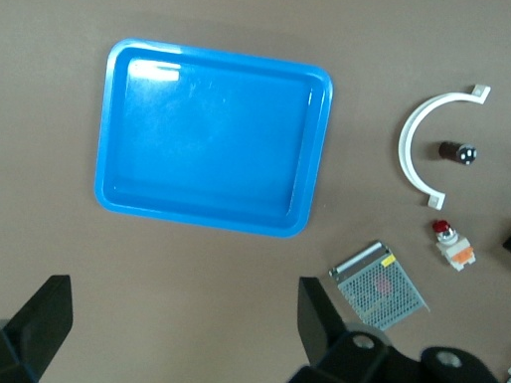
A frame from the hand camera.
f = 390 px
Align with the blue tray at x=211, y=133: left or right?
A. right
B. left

A.

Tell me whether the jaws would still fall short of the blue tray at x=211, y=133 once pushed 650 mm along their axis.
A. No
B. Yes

A.

